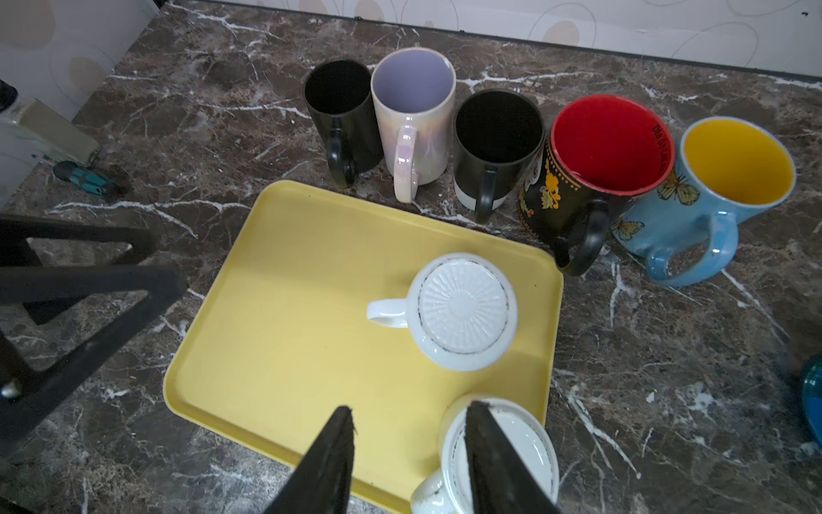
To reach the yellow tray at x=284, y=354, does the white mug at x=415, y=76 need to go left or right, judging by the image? left
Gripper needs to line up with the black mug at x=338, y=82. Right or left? left
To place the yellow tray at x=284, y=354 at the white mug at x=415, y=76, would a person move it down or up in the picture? up
